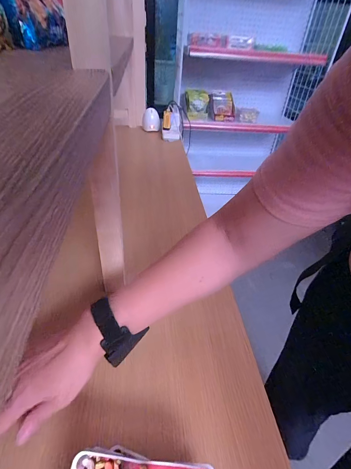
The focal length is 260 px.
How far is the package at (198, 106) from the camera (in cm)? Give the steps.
Edges: (196, 89), (196, 119)
Physical size ≈ 15.8 cm
Apparent size = 119 - 89 = 30 px
Distance = focal length * physical size / apparent size = 260 * 15.8 / 30 = 136.9 cm
